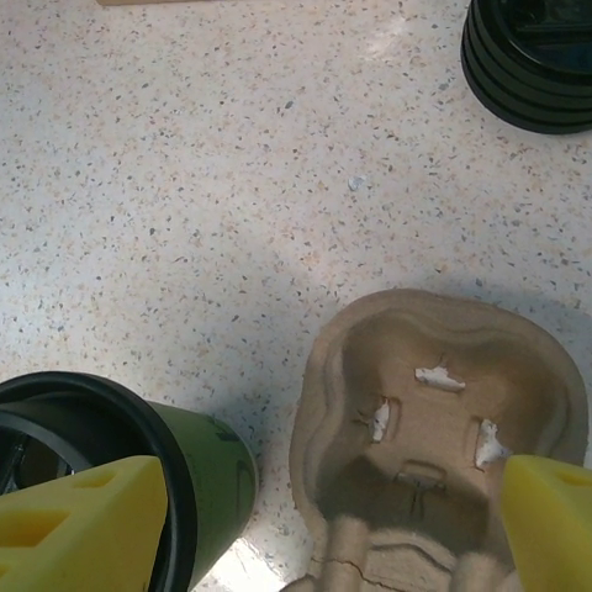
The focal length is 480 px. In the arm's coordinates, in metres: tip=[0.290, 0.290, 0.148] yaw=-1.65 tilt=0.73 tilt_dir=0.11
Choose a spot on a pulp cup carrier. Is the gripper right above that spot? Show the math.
Pulp cup carrier: pixel (440, 395)
Going straight down, the gripper lands at: (379, 450)
Error right in the picture: about 0.029 m
Error up in the picture: about 0.024 m
Picture right, in the arm's axes = (cos(yaw), sin(yaw)) = (cos(-1.65), sin(-1.65)) = (-0.079, -0.997)
Picture up, in the arm's axes = (-sin(yaw), cos(yaw)) = (0.997, -0.079)
Move = error right * picture right + error up * picture up = 0.029 * (-0.079, -0.997) + 0.024 * (0.997, -0.079) = (0.022, -0.031) m
Goal = tip + move = (0.290, 0.290) + (0.022, -0.031) = (0.312, 0.259) m
Distance to move = sqrt(0.022^2 + (-0.031)^2) = 0.038 m
Lined up (within 0.02 m)? 0.038 >= 0.02, so no
